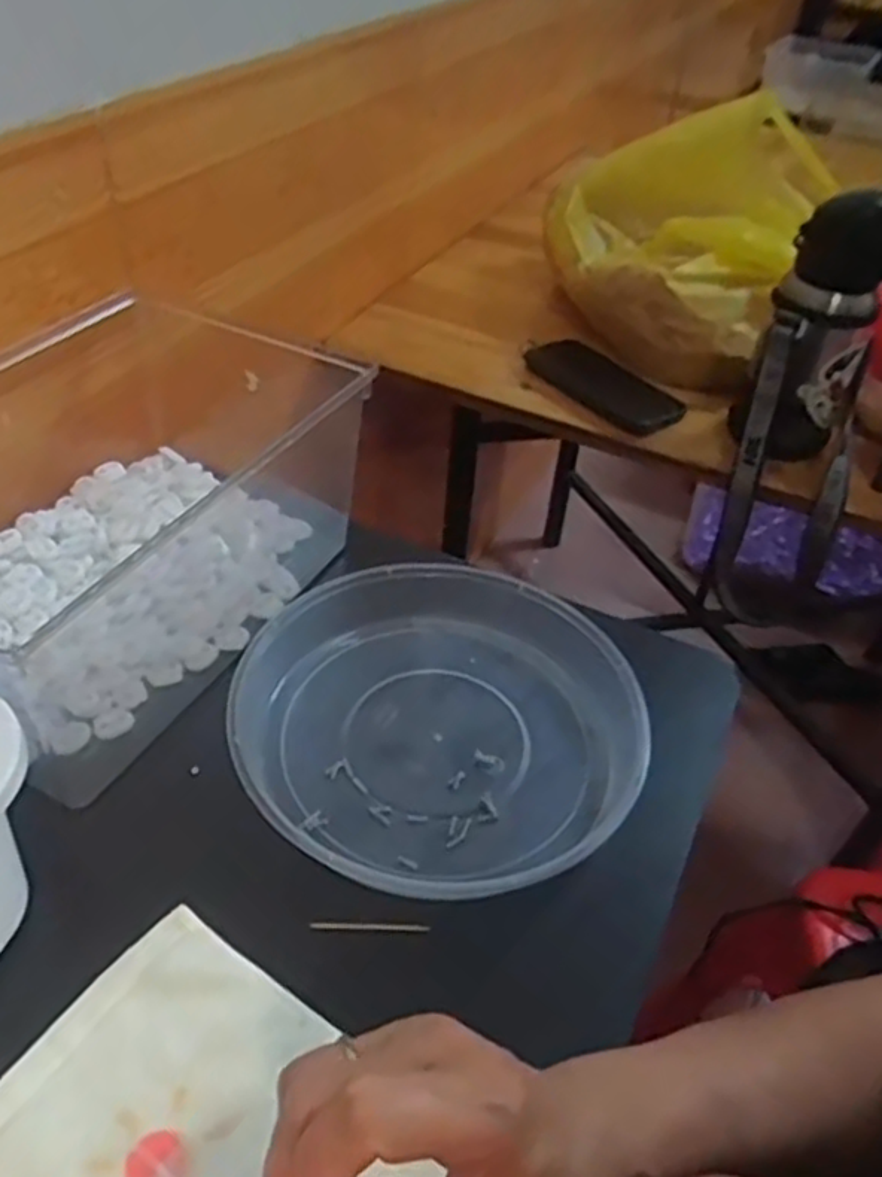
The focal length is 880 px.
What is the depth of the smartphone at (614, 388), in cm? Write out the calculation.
Edges: (531, 347), (667, 427)
Actual size parallel to the image plane ≈ 15.7 cm
Size in the image = √((667 - 531)² + (427 - 347)²) = 158 px
Depth = focal length × actual size / size in the image = 880 × 15.7 / 158 = 87.4 cm
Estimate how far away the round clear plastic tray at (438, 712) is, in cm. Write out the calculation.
Edges: (227, 732), (651, 732)
Actual size parallel to the image plane ≈ 24.9 cm
Size in the image = 651 - 227 = 424 px
Depth = focal length × actual size / size in the image = 880 × 24.9 / 424 = 51.7 cm
